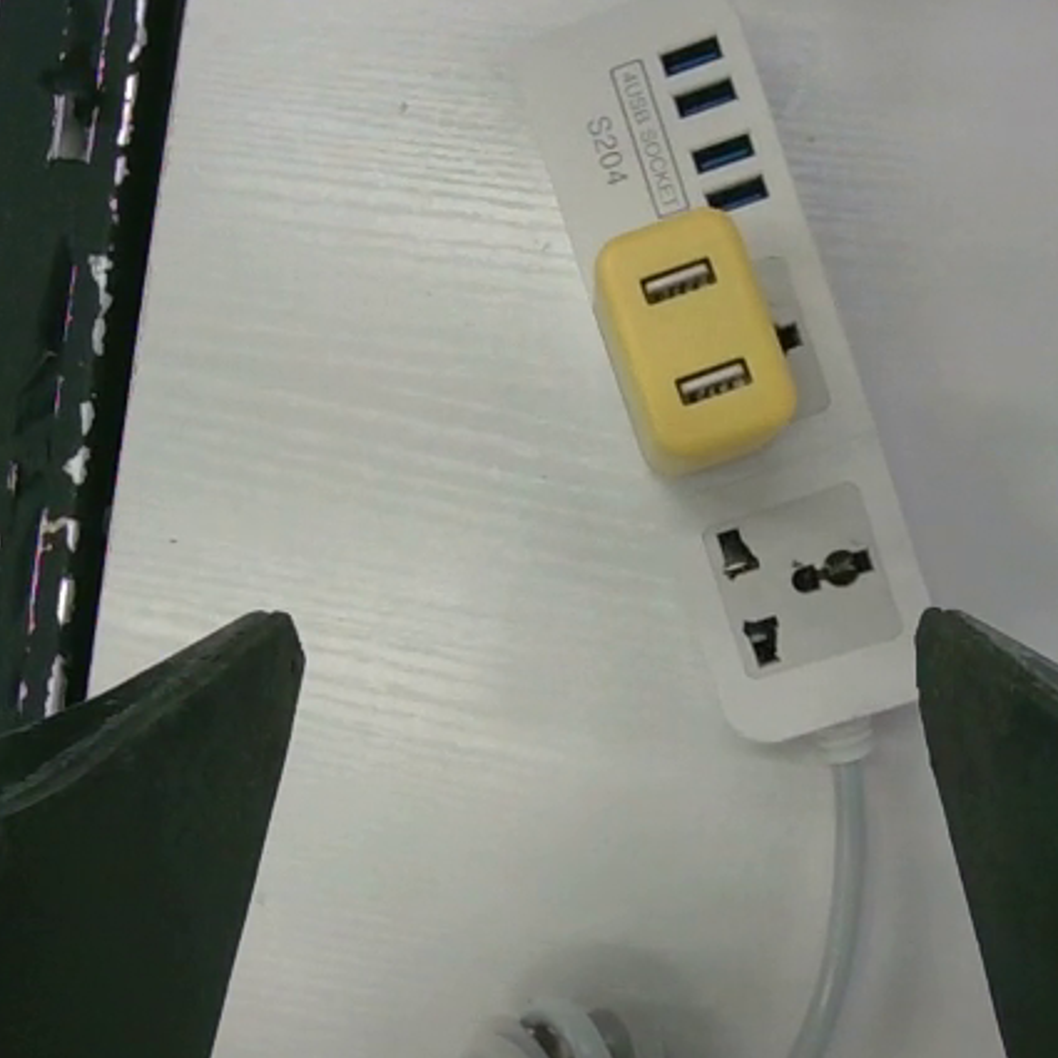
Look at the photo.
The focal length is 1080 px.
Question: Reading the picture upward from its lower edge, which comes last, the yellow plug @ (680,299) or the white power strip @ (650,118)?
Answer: the white power strip

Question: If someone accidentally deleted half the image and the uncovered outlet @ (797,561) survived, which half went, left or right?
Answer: left

